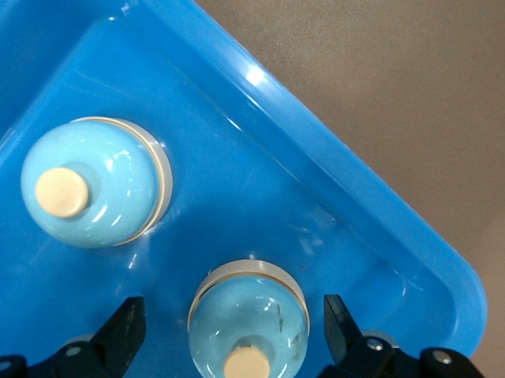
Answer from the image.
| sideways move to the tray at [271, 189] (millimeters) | right: 20 |
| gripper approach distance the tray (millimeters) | 6 |
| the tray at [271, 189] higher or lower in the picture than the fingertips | higher |
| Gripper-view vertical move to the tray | up |
